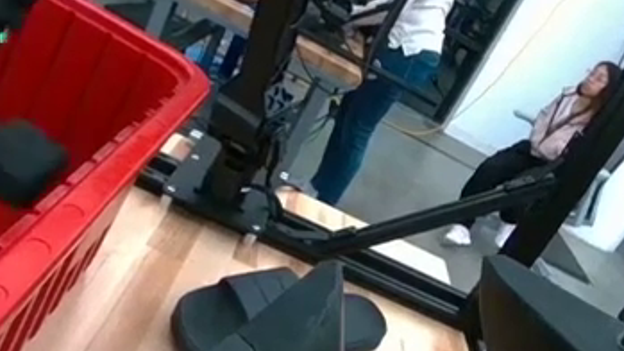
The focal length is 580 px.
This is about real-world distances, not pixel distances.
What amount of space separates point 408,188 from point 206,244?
123.33 inches

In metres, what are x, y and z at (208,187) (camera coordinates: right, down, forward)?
(-0.124, 0.014, 0.719)

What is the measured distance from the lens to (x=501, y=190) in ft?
2.263

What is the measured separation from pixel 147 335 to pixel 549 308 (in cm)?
48.3

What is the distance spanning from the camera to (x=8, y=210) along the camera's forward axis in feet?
1.825

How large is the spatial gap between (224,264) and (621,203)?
435.0cm

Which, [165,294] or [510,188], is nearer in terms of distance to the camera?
[165,294]

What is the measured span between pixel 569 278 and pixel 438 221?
3.409 metres

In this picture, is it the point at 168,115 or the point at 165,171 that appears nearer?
the point at 168,115

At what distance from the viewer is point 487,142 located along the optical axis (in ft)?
15.790

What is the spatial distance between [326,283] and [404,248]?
82.1cm

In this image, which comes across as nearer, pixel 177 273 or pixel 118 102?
pixel 118 102

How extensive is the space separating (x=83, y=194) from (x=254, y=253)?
425 millimetres

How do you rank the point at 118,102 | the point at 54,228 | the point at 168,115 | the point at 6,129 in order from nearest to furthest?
the point at 54,228 → the point at 6,129 → the point at 168,115 → the point at 118,102

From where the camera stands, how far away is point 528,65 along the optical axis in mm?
4567

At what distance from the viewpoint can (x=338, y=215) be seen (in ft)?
2.943

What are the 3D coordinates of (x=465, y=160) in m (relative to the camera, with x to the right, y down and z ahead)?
(1.307, -0.128, 4.804)

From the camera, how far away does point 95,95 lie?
0.524 m

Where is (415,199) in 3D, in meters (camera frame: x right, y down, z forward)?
(0.662, 0.153, 3.619)

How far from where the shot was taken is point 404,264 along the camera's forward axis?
814 mm

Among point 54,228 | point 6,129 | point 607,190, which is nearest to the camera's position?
point 54,228

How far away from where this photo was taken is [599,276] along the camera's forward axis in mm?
3990

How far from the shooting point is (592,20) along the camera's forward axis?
169.15 inches
